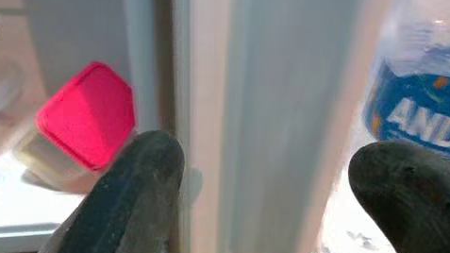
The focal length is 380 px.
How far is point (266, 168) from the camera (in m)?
0.197
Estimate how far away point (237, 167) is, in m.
0.210
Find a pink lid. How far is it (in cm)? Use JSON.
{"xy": [86, 119], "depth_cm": 28.9}
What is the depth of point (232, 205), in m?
0.226
